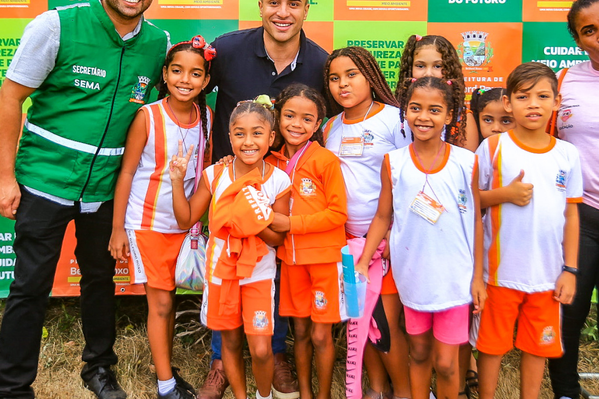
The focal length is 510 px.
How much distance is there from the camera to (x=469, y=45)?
3.52 meters

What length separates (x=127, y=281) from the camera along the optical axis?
376 centimetres

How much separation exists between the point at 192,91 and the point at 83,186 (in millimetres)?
785

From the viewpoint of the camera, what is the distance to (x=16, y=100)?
273 cm

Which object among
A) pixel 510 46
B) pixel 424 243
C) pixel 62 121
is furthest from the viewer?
pixel 510 46

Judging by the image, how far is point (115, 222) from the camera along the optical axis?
9.72 ft

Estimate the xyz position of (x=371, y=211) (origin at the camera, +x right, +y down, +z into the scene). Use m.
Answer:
(0.38, 0.06, 2.70)

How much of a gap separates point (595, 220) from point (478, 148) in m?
0.69

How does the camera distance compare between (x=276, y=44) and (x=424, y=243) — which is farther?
(x=276, y=44)

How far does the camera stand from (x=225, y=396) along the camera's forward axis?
10.5 feet

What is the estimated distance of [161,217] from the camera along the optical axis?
2.90 m

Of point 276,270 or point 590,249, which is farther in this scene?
point 276,270

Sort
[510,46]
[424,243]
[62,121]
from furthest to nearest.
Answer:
[510,46] → [62,121] → [424,243]

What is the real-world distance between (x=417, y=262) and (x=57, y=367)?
2.66 m

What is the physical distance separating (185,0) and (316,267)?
2211mm

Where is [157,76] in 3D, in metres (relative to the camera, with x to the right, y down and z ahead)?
(-0.84, -0.73, 3.06)

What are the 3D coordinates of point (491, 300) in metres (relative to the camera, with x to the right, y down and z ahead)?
(0.95, 0.50, 2.48)

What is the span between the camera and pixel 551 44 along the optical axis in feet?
11.4

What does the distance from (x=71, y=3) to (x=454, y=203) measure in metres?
3.01

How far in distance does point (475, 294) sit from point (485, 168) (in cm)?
62

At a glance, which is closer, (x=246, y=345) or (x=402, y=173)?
(x=402, y=173)

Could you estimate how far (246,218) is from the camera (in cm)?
250

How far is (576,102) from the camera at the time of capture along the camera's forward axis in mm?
2533
